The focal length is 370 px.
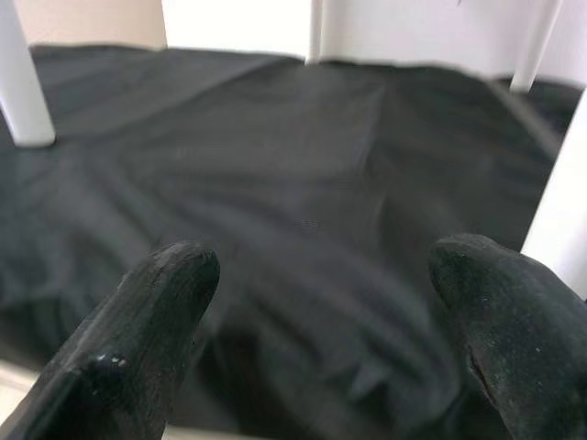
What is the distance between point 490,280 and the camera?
76 millimetres

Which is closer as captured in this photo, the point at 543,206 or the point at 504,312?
the point at 504,312

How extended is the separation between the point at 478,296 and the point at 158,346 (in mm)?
65

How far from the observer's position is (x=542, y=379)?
2.47 inches

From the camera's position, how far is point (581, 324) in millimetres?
59

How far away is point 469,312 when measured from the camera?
0.083 m

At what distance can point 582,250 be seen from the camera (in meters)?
0.129

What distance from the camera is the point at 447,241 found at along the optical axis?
3.75 inches

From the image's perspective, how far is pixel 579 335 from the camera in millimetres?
59

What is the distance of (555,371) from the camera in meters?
0.061

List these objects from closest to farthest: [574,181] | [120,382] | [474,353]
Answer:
[120,382], [474,353], [574,181]

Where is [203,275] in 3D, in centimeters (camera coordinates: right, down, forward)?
(-2.2, 1.4, 8.9)

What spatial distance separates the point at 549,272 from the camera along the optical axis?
0.235 feet

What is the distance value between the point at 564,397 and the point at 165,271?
73mm

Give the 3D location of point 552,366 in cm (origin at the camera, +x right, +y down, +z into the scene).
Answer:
(4.3, 2.5, 6.1)

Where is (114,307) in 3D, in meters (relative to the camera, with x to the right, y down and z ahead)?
(-0.032, 0.016, 0.066)

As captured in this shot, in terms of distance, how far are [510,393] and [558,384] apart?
0.011 metres

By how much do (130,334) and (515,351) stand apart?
6.9 centimetres

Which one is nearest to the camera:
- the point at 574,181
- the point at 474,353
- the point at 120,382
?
the point at 120,382

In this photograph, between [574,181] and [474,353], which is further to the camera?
[574,181]
